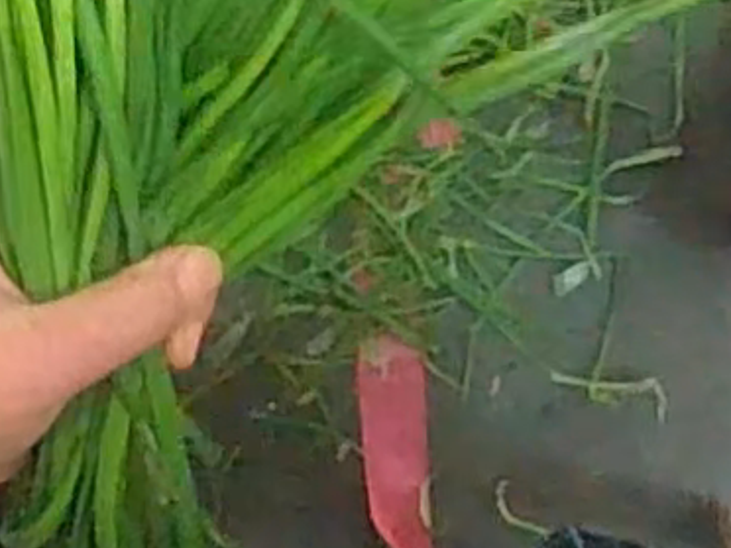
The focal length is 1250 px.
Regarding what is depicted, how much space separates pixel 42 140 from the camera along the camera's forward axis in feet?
0.890

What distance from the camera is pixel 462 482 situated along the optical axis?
82.8 centimetres

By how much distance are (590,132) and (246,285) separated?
24.5 cm

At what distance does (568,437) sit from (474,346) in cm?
8.6

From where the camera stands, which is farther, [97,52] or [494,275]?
[494,275]

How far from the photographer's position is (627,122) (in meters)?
0.806

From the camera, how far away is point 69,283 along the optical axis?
0.301 metres

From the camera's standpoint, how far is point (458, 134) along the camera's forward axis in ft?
2.640

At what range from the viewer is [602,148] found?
80.6 cm

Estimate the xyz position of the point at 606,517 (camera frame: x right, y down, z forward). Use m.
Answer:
(0.157, 0.159, 0.811)

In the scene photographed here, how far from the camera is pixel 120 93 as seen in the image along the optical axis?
268 millimetres

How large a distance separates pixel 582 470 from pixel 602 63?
264 mm

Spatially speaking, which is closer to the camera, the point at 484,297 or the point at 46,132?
the point at 46,132

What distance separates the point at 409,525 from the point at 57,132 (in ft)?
1.968

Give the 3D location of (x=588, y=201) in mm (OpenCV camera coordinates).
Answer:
(146, -47, 810)

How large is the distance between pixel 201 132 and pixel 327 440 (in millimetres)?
554

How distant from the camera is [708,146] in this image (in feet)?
2.612

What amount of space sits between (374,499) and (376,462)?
0.025 metres

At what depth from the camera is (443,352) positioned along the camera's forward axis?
0.824 metres

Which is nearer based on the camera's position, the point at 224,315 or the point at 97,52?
the point at 97,52

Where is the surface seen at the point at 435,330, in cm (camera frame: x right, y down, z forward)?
(4.6, 3.8, 82.3)
